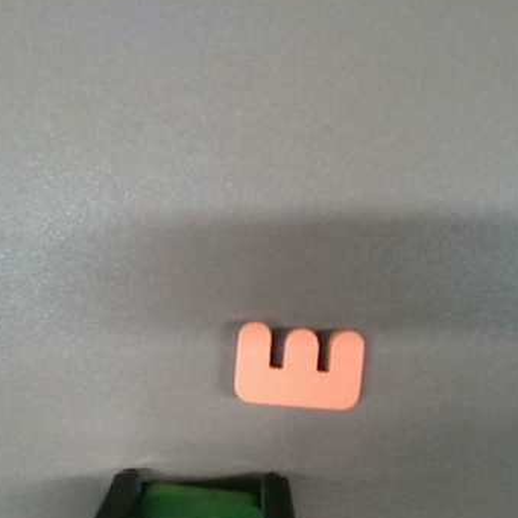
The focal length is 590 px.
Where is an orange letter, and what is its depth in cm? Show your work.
Location: (295, 385)
Opposite edges: (237, 361), (362, 372)
Apparent size = √((362 − 237)² + (372 − 361)²) = 125 px
Actual size ≈ 3.1 cm
Distance from the camera = focal length × actual size ÷ apparent size = 590 × 3.1 ÷ 125 = 14.6 cm
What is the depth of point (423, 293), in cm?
15.4
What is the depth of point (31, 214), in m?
0.154
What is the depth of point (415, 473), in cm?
15.8
